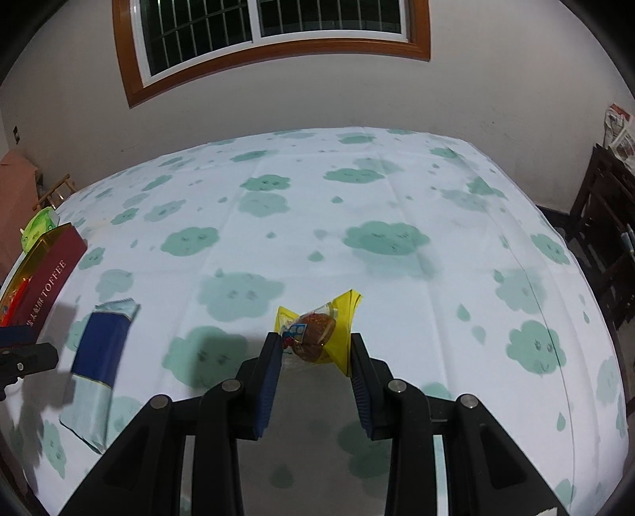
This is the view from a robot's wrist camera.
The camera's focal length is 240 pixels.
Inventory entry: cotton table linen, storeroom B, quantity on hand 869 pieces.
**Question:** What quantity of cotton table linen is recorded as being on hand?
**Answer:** 869 pieces

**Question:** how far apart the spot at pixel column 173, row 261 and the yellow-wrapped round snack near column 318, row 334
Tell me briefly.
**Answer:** Roughly 17.1 centimeters.

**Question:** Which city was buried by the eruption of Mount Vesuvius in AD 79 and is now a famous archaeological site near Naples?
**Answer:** The city of Pompeii was buried by the eruption.

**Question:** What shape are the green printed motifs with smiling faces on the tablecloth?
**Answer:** Cloud-shaped

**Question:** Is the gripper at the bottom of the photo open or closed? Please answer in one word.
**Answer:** Open

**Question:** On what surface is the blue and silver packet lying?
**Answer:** On the patterned tablecloth

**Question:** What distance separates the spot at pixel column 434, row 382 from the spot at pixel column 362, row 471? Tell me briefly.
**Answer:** Roughly 6.4 centimeters.

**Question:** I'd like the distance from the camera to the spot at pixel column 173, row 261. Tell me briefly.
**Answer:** I'd estimate 20.3 centimeters.

